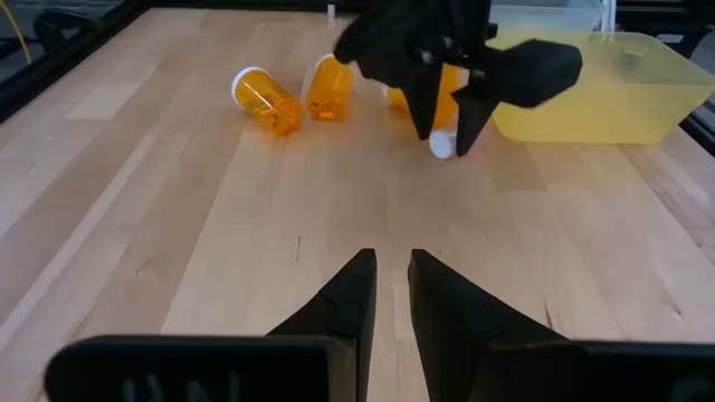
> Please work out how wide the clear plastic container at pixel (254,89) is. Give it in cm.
3.9 centimetres
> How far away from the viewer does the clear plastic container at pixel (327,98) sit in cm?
36.8 centimetres
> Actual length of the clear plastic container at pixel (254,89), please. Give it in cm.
8.0 centimetres
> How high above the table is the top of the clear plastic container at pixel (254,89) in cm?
4.3 centimetres
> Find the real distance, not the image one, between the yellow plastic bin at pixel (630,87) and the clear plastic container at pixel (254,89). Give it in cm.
34.3 centimetres
